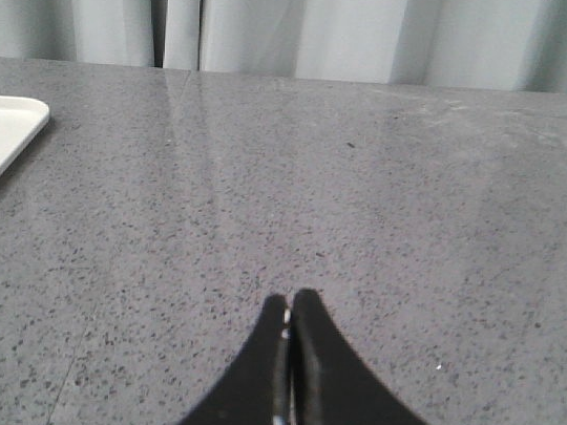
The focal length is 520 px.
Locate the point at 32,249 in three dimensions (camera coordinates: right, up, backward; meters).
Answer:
(-0.145, -0.021, -0.304)

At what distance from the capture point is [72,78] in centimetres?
55.2

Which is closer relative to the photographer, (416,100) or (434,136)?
(434,136)

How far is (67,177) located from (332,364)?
0.339 m

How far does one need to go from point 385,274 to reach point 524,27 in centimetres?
45.9

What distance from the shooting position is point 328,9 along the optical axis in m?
0.615

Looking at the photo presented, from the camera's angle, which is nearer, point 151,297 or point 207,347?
point 207,347

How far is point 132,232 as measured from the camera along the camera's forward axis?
32.6cm

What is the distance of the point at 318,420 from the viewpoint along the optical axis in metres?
0.068

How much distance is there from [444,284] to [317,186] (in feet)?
0.423

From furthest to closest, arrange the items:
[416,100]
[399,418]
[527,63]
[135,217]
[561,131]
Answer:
1. [527,63]
2. [416,100]
3. [561,131]
4. [135,217]
5. [399,418]

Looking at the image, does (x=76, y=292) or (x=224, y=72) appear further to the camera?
(x=224, y=72)

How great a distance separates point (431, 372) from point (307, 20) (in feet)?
1.608

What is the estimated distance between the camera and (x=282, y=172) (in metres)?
0.410

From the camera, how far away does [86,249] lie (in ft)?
1.009

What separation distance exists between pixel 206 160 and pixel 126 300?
0.170 meters

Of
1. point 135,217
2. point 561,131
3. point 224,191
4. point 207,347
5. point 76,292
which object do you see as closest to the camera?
point 207,347

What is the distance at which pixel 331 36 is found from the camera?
0.630 meters

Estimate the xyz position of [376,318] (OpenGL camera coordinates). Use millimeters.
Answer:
(49, -56, -278)

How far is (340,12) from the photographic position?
24.06 inches

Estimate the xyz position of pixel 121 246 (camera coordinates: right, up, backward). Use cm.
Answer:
(-9.7, -2.0, -31.2)

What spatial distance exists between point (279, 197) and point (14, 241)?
0.172 meters

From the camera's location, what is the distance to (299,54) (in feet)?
2.137
